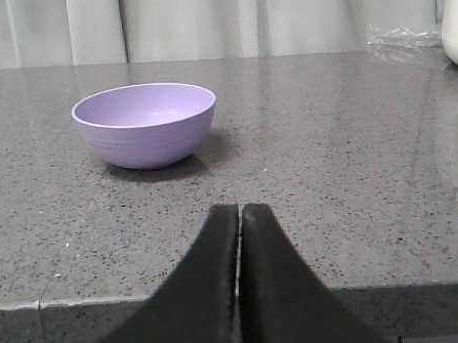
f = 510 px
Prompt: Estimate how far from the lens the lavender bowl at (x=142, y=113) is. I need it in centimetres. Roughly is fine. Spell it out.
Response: Fifty-four centimetres.

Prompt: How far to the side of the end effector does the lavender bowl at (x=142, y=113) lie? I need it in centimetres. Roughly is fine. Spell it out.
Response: Left ten centimetres.

